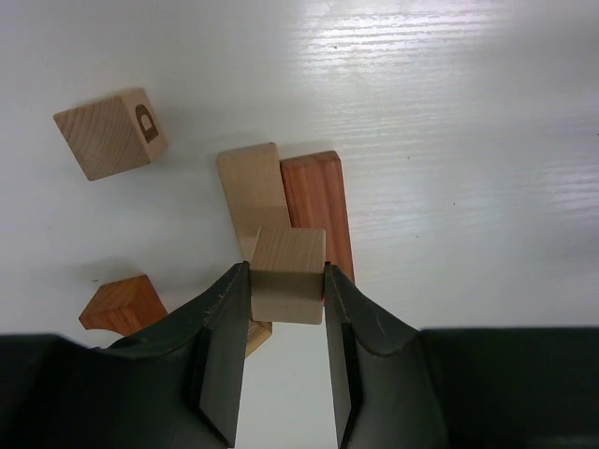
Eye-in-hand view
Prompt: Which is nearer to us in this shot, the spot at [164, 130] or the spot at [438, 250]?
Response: Going with the spot at [164, 130].

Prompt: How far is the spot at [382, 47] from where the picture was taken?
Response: The spot at [382, 47] sits about 17.0 cm away.

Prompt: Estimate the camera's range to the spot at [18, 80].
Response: About 16.5 cm from the camera.

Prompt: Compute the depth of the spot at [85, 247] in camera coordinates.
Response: Roughly 20.5 cm from the viewpoint.

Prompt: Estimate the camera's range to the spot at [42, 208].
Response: Roughly 19.3 cm.

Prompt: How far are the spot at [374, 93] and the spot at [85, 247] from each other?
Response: About 17.8 cm apart.

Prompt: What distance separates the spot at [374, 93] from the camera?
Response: I'd say 17.9 cm.

